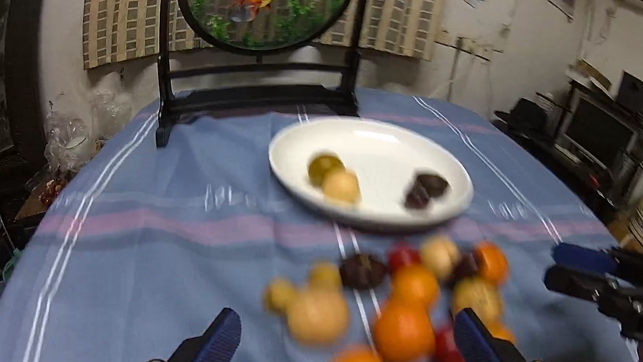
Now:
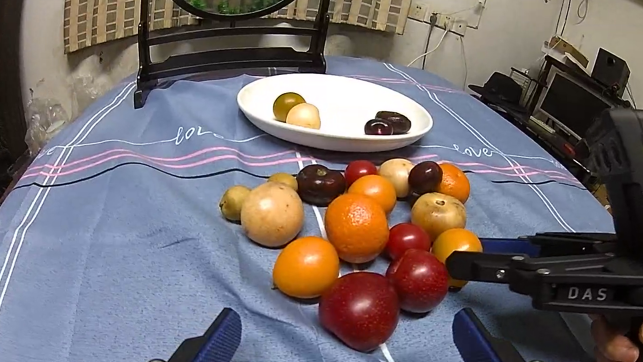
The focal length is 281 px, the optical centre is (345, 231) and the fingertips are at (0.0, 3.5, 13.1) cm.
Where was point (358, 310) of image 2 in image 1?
out of view
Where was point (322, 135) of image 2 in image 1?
[362, 213]
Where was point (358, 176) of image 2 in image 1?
[401, 267]
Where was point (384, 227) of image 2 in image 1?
[429, 338]
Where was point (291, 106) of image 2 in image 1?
[328, 170]
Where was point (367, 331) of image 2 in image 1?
out of view
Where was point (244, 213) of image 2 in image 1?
[291, 319]
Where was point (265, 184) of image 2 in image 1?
[309, 283]
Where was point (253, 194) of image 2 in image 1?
[300, 301]
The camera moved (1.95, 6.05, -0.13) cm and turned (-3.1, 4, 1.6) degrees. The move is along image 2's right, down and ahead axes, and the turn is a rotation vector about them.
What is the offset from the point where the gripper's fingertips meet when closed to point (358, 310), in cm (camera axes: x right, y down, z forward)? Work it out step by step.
Match in image 1: out of view, so can't triangulate
Estimated depth: about 12.9 cm
Right of the camera = (x - centre x) * depth / focal length = (358 - 345) * 12.9 / 281 = 0.6 cm
Down from the camera = (y - centre y) * depth / focal length = (310 - 231) * 12.9 / 281 = 3.6 cm
Offset = (right, down, depth) - fingertips = (0.6, 3.6, 12.9) - (0.0, 3.5, 13.1) = (0.6, 0.1, -0.2) cm
Is that point where the fingertips would close? yes
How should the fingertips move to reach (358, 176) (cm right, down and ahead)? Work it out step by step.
Match in image 1: (401, 267)
Lens distortion: small
With the camera's turn undone = (401, 267) rotated by (3.1, -4, -1.6) degrees = (381, 250)
Shift in y = 250 - 176 = 74 px
Pixels from centre = 250 - 231 = 19 px
Depth = (focal length * move down - pixels from centre * move ahead) / shift = (281 * 6.05 - 19 * (-0.13)) / 74 = (1700.05 - (-2.47)) / 74 = 1702.52 / 74 = 23.0 cm
Right of the camera = (x - centre x) * depth / focal length = (358 - 345) * 23.0 / 281 = 1.1 cm
Down from the camera = (y - centre y) * depth / focal length = (176 - 231) * 23.0 / 281 = -4.5 cm
Offset = (right, down, depth) - fingertips = (1.1, -4.5, 23.0) - (0.0, 3.5, 13.1) = (1.1, -8.0, 9.9) cm
Is that point where the fingertips would close? no
